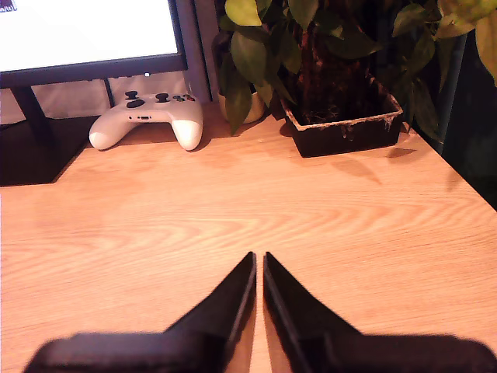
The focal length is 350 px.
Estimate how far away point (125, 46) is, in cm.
37.3
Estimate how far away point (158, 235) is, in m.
0.334
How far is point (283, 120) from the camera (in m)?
0.507
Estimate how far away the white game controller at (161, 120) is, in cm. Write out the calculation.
True size ~ 15.0 cm
Opposite edges: (97, 120), (202, 121)
Size in the image = sqrt((202 - 97)**2 + (121 - 120)**2) = 105 px
Depth = focal length * true size / size in the image = 350 * 15.0 / 105 = 50.0 cm
